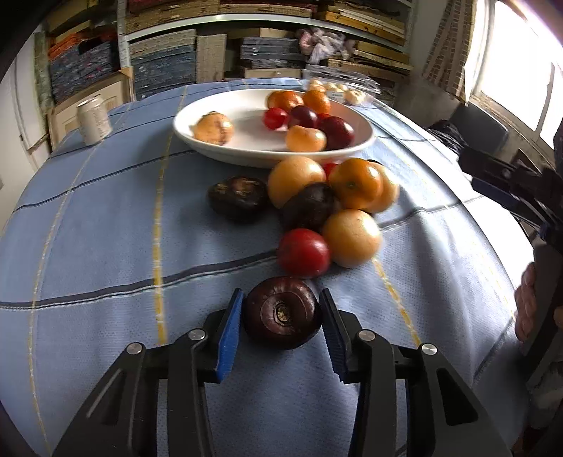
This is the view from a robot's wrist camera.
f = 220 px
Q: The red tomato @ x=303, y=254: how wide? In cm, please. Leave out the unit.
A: 3.2
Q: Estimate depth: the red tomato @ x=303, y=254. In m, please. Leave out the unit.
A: 0.126
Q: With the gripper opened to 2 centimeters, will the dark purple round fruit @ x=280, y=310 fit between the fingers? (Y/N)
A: N
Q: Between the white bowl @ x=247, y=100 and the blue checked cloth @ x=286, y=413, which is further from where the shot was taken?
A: white bowl
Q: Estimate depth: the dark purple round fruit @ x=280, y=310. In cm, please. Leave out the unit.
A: 10.7
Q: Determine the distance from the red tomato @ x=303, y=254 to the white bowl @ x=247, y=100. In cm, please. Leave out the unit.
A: 31.4
